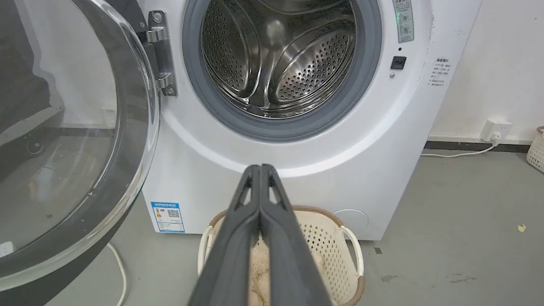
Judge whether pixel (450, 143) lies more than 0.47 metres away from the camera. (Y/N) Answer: Y
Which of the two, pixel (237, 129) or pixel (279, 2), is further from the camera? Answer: pixel (279, 2)
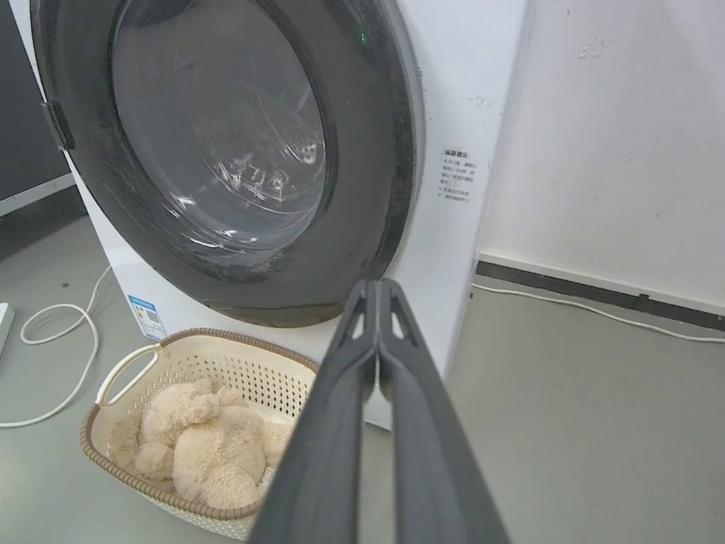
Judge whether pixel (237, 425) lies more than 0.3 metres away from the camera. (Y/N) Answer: Y
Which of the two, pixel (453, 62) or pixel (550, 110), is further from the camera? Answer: pixel (550, 110)
